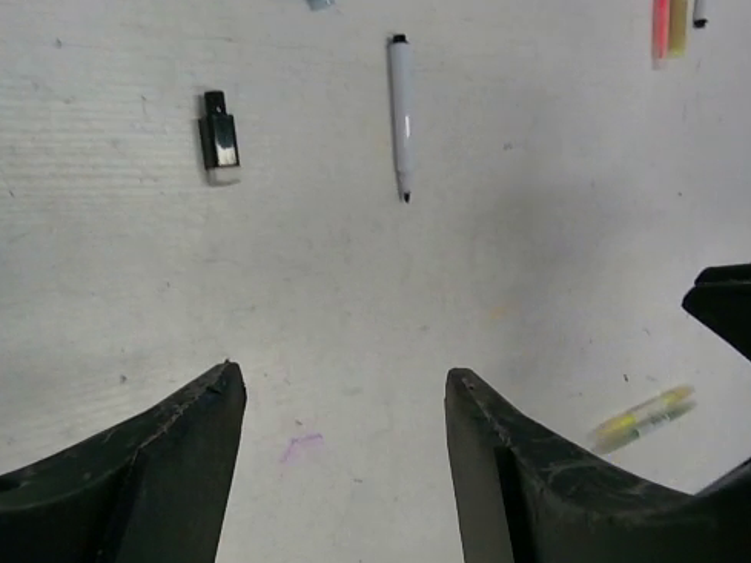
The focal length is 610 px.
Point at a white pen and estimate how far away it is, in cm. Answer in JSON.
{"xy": [400, 52], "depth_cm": 32.2}
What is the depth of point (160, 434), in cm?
9.8
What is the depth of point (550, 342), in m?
0.435
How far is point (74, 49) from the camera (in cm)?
23.6
